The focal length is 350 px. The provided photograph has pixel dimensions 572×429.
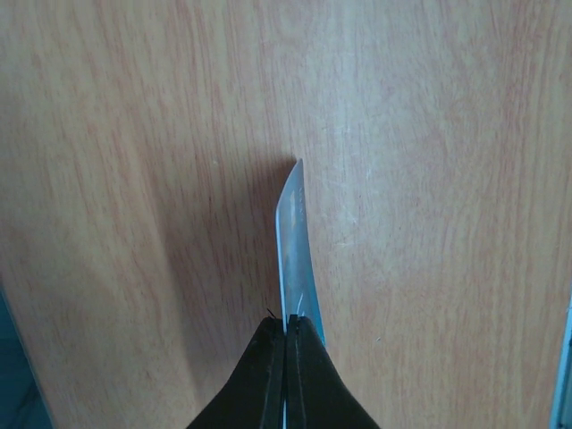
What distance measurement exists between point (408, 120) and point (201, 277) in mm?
96

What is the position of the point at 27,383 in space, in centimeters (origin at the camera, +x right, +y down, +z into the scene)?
(-8.6, 5.8, 11.7)

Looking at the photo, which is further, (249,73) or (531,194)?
(531,194)

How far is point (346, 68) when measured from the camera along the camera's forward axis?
119 mm

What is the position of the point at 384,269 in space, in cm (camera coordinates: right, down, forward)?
(4.2, 2.4, 14.5)

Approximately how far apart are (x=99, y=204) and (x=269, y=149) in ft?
0.186

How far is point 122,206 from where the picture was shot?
0.363 ft

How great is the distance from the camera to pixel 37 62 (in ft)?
0.311

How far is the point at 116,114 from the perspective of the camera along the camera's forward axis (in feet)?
0.339

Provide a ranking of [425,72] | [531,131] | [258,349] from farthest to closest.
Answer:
[531,131], [425,72], [258,349]

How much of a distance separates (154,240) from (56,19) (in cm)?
6.8

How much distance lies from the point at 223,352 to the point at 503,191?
0.136 m

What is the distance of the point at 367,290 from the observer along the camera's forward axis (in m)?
0.146

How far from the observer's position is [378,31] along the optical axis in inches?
4.67

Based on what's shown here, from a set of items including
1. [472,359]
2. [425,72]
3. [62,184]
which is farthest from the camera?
[472,359]

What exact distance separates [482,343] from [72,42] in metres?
0.210

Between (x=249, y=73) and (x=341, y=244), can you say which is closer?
(x=249, y=73)

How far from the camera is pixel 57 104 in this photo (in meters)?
0.099

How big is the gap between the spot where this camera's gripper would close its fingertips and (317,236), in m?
0.046

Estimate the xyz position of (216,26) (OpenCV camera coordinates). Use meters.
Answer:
(-0.020, -0.056, 0.105)

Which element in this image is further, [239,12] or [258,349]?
[239,12]

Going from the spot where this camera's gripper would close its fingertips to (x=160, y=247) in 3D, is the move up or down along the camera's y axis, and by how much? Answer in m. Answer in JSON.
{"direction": "up", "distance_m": 0.022}

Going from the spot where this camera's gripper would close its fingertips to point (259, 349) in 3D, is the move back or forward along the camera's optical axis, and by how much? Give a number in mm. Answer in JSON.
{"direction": "back", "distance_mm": 22}

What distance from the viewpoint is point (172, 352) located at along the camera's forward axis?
0.129 metres

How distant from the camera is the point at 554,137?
0.499 feet

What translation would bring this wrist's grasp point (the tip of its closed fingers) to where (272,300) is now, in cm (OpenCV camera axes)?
(-0.5, 0.0, 3.9)

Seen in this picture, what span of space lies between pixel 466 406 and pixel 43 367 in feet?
0.645
